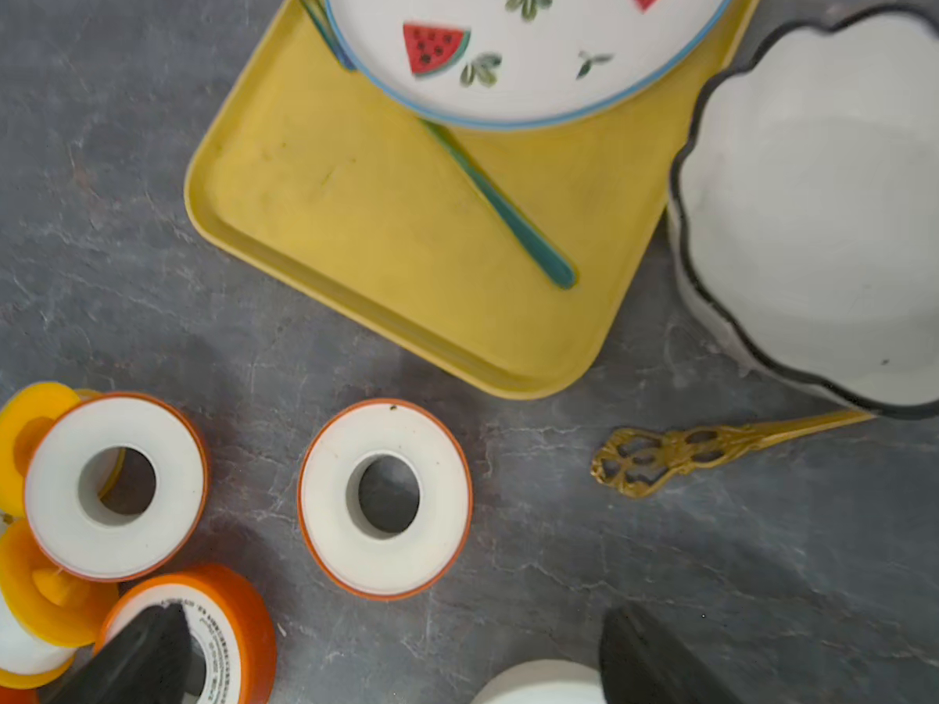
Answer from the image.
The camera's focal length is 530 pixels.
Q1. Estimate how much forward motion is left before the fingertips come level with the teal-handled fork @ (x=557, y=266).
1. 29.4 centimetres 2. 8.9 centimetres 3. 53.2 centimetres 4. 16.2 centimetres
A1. 4

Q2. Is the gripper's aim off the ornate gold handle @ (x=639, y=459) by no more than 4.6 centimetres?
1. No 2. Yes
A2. 1

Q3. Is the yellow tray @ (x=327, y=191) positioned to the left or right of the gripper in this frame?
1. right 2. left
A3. 2

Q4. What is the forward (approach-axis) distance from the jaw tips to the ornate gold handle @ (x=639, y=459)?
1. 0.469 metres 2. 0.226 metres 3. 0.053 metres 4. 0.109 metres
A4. 4

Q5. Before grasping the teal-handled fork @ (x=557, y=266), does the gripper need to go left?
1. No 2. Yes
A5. 1

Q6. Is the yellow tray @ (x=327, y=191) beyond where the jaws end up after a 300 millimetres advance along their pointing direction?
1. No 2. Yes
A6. 1

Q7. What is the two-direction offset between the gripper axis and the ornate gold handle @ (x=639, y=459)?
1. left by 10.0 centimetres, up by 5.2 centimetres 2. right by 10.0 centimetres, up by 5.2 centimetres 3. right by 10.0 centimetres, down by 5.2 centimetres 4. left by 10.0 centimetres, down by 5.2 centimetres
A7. 3

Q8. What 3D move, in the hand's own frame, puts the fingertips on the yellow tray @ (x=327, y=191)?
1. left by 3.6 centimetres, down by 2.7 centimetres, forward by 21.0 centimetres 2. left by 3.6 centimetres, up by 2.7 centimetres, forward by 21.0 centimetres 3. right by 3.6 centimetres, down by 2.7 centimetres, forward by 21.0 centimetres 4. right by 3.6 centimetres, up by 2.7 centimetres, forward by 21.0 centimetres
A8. 2

